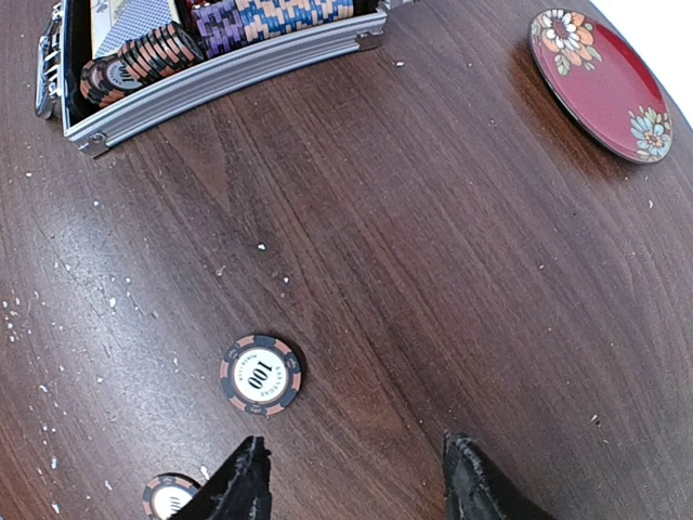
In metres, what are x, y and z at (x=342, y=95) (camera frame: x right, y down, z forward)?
(-0.006, -0.099, 0.212)

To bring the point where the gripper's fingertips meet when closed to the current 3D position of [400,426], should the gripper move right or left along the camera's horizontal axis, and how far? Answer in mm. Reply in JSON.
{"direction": "right", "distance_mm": 23}

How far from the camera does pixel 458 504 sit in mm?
78

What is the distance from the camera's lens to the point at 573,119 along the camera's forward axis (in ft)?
0.758

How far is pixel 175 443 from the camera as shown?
0.525 feet

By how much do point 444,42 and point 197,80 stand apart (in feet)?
0.569

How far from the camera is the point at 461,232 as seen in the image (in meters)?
0.200

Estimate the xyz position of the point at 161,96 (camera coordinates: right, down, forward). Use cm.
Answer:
(-10.7, -9.0, 17.5)

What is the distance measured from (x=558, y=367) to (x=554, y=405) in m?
0.023

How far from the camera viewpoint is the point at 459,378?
0.183 meters

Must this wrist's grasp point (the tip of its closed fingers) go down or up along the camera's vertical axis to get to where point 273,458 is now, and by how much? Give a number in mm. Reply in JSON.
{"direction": "down", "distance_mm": 47}

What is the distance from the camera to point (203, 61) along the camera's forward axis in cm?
17.7

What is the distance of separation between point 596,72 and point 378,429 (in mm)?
320

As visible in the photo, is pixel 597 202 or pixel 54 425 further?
pixel 597 202

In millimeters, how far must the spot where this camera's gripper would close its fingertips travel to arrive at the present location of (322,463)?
91

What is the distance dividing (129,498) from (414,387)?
0.174 meters

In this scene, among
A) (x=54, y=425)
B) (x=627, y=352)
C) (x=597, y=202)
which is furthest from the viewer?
(x=597, y=202)

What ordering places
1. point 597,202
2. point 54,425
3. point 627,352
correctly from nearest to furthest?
point 54,425, point 627,352, point 597,202

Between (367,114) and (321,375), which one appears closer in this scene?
(321,375)

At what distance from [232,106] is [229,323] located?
12.8 centimetres

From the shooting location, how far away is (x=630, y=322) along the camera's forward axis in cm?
20.1

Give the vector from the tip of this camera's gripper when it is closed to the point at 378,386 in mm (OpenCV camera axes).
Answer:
(12, 11, 86)

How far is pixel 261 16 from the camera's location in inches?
6.87

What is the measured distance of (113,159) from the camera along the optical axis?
188mm

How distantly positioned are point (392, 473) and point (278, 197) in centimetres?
15.9

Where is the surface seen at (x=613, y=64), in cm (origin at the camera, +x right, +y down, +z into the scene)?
(23.7, -17.5, 24.2)
